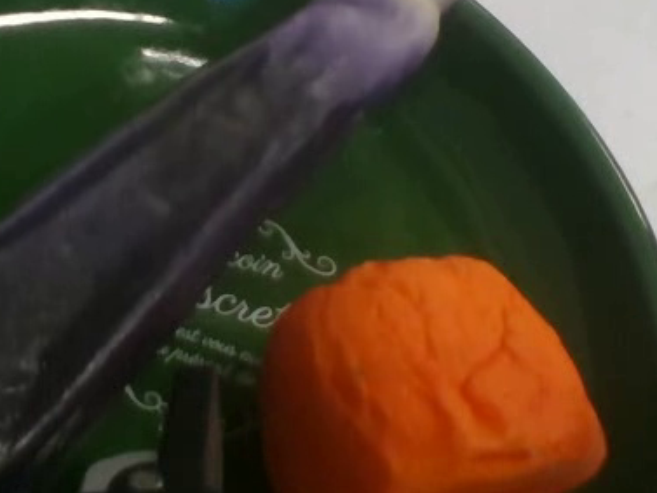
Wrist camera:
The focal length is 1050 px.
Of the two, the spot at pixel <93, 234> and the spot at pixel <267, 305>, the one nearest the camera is the spot at pixel <93, 234>.
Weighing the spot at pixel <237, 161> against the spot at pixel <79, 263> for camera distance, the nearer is the spot at pixel <79, 263>.
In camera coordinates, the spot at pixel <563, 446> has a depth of 8 inches.
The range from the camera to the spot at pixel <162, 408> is 9 inches.
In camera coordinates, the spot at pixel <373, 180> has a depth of 11 inches.
